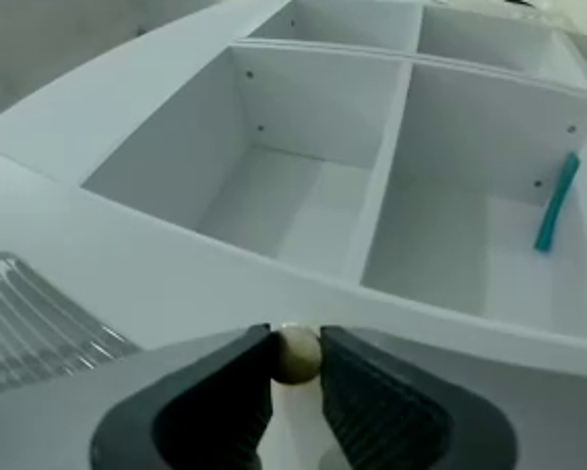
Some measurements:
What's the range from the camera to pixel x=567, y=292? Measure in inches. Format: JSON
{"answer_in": 16}

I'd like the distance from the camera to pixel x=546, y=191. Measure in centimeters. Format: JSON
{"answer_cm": 48}

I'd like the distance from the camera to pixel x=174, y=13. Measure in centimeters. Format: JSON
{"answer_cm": 416}

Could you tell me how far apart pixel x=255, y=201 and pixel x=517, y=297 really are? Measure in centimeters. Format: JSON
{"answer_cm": 48}

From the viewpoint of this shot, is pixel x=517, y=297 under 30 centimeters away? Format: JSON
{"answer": false}

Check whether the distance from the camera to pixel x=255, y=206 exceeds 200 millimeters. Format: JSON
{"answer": true}

